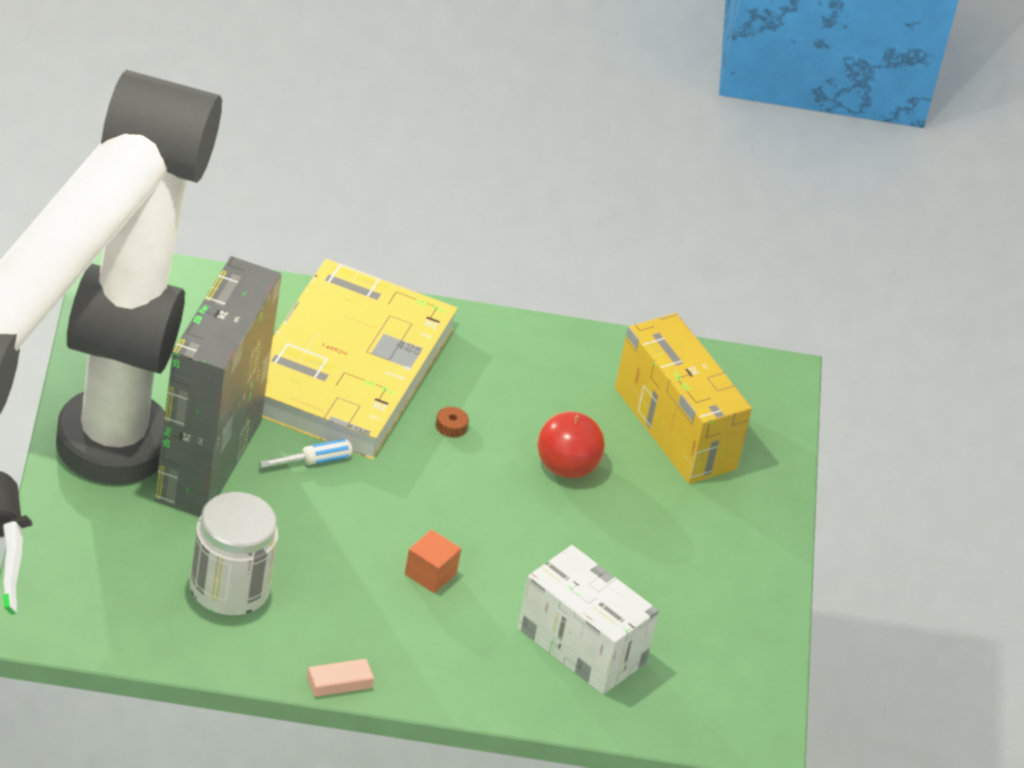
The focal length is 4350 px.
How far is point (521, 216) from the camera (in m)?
6.032
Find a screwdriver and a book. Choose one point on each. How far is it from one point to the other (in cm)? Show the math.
Screwdriver: at (315, 454), depth ~ 468.1 cm
Book: at (352, 357), depth ~ 477.5 cm
Gap across the image ~ 11.1 cm
Depth gap = 477.5 - 468.1 = 9.4 cm
Total distance = sqrt(gap across the image**2 + depth gap**2) = sqrt(11.1**2 + 9.4**2) = 14.5 cm
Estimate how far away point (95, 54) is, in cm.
615.4
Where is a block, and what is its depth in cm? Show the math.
Pixel: (340, 677)
Edge pixels: (309, 682), (371, 673)
Size in the image = sqrt((371 - 309)**2 + (682 - 673)**2) = 63 px
Physical size ~ 6.6 cm
Distance from the camera = focal length * physical size / size in the image = 4350 * 6.6 / 63 = 455.7 cm
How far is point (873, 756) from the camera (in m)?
5.395
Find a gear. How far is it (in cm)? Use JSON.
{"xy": [452, 422], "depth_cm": 475.1}
